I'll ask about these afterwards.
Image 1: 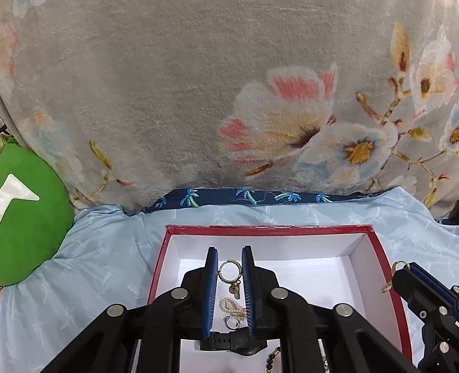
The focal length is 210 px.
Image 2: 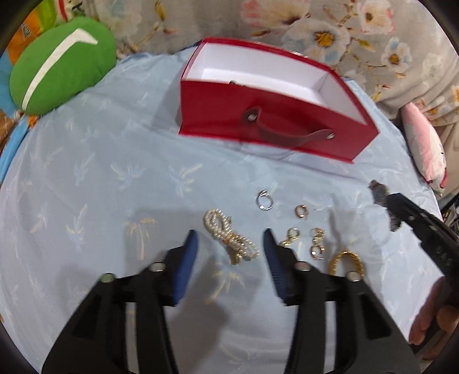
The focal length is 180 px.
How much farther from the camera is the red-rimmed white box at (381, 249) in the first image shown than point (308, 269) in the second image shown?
18.2cm
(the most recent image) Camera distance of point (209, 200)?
20.0cm
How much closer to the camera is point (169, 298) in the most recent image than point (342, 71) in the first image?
17.2cm
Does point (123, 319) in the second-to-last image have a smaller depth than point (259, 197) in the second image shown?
Yes
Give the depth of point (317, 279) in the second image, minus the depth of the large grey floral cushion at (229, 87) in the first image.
-19.7cm
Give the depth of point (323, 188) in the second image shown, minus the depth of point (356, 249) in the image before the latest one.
-8.2cm
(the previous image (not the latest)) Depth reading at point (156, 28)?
19.2cm
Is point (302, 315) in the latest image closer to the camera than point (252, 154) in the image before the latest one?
Yes
